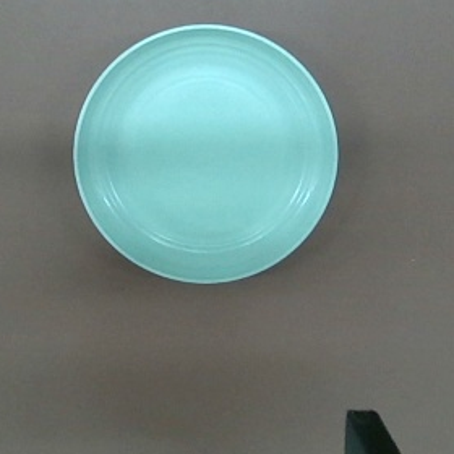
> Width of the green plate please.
approx. 20 cm
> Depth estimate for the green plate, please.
approx. 49 cm
